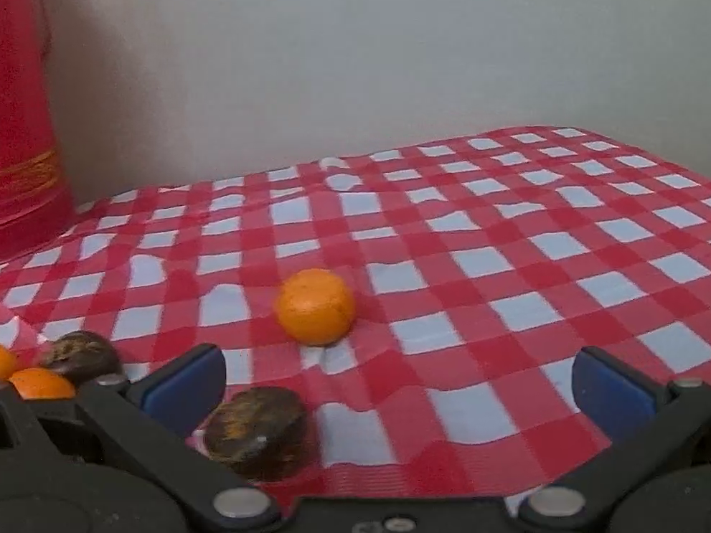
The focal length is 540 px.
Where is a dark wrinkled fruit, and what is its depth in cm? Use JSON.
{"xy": [257, 434], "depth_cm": 17.4}
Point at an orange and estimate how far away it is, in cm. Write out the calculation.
Position in the image: (316, 305)
Edge pixels: (292, 275), (338, 339)
Apparent span = √((338 − 292)² + (339 − 275)²) = 79 px
Physical span ≈ 3.9 cm
Distance = focal length × physical span / apparent span = 540 × 3.9 / 79 = 26.7 cm
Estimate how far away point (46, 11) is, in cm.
43.6
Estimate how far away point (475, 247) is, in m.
0.350
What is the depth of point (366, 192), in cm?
44.6
